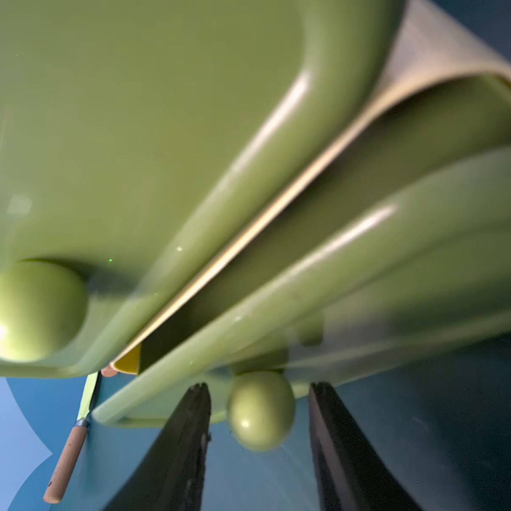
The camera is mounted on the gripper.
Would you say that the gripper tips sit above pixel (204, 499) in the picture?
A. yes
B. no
A
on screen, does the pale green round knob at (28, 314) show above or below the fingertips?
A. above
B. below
A
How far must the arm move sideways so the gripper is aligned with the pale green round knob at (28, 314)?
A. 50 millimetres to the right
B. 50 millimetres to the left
B
